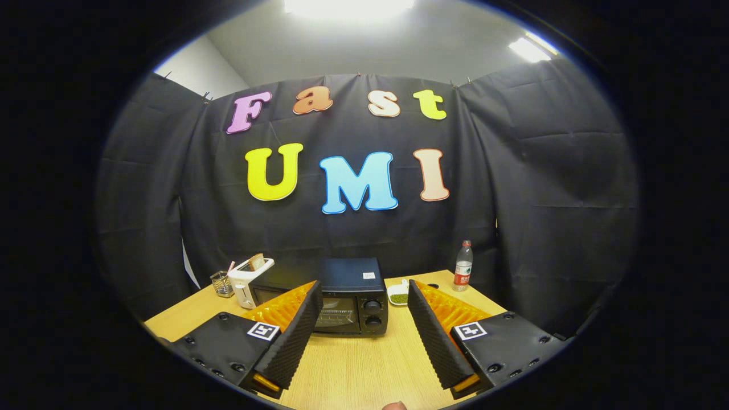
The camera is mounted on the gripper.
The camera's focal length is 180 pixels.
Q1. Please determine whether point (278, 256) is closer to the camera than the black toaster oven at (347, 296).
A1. no

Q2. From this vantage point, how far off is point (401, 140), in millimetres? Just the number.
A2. 913

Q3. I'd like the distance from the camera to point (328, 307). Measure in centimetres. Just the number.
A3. 33.9

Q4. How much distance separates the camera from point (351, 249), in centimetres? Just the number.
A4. 85.1

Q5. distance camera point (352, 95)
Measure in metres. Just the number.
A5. 0.893

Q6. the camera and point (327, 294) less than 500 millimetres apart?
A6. yes

